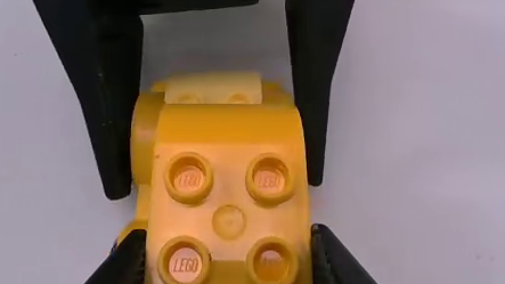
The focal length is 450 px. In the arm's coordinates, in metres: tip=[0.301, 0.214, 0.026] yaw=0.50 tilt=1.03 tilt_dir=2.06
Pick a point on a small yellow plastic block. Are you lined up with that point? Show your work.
Small yellow plastic block: at (218, 160)
Spot straight below the gripper: (226, 252)
Error right in the image ≈ -0.001 m
Error up in the image ≈ 0.014 m
Image right, in the arm's axes = (cos(yaw), sin(yaw)) = (cos(0.50), sin(0.50)) = (0.878, 0.479)
Image up, in the arm's axes = (-sin(yaw), cos(yaw)) = (-0.479, 0.878)
Move = error right · image right + error up · image up = -0.001 · (0.878, 0.479) + 0.014 · (-0.479, 0.878) = (-0.008, 0.012) m
New position = tip + move = (0.301, 0.214) + (-0.008, 0.012) = (0.293, 0.226) m
Length of the move = √((-0.008)² + 0.012²) = 0.014 m
Lined up (within 0.02 m)? 0.014 < 0.02, so yes
